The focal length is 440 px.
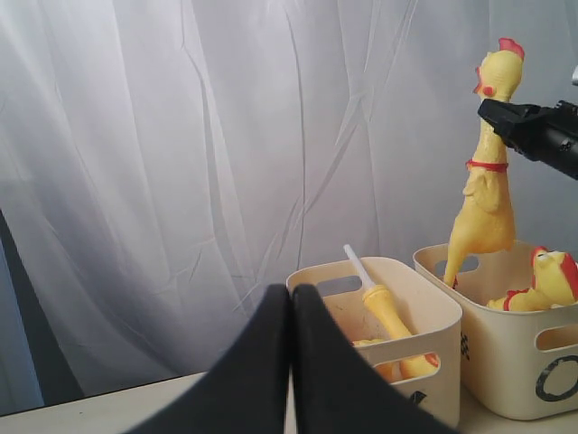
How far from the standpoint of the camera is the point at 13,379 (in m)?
1.02

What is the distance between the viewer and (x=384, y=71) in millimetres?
827

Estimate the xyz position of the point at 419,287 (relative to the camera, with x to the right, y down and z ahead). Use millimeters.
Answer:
(182, 126, 619)

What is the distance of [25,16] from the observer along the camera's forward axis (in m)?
0.72

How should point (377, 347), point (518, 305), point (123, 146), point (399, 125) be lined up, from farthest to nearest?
point (399, 125), point (123, 146), point (518, 305), point (377, 347)

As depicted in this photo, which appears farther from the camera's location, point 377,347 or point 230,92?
point 230,92

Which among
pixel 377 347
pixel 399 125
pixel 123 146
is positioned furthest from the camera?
pixel 399 125

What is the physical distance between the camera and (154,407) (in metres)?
0.64

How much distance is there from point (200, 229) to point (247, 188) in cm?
11.9

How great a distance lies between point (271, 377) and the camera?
0.07 metres

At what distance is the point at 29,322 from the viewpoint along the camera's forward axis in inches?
38.14

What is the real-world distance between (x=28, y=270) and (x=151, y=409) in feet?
1.41

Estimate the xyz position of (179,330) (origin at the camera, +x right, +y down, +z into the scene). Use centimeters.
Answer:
(-22.1, 27.1, 90.8)

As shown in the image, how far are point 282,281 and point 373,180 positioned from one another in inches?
10.56

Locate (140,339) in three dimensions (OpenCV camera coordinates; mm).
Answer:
(-317, 306, 961)

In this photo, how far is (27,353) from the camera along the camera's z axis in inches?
39.46

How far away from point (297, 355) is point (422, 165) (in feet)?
2.71

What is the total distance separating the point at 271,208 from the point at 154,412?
0.39 meters

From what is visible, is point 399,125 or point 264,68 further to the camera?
point 399,125

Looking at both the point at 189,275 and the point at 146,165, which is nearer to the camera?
the point at 146,165

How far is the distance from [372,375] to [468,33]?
2.906 feet

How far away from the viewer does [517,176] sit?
89.5 cm

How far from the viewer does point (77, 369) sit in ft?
3.23
